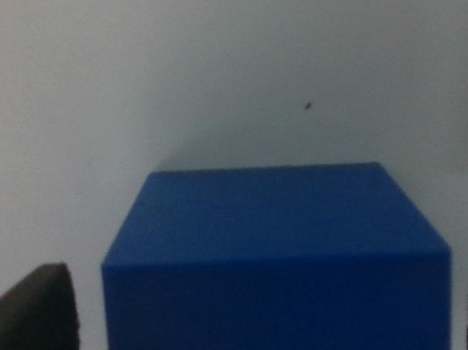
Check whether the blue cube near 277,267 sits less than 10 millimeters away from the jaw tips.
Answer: no
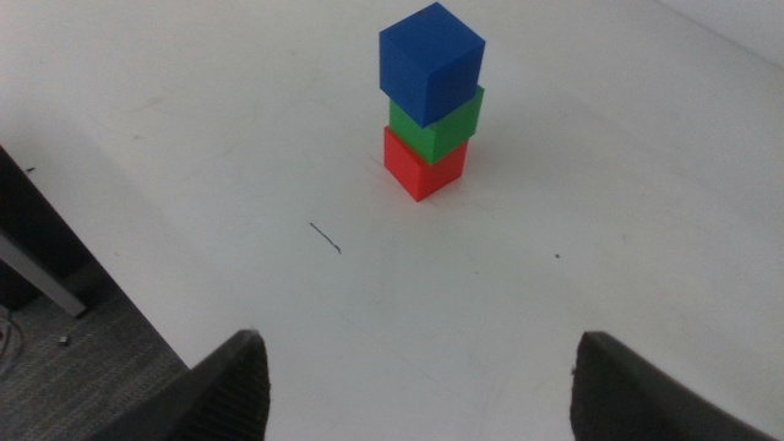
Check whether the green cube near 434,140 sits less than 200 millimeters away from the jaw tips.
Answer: no
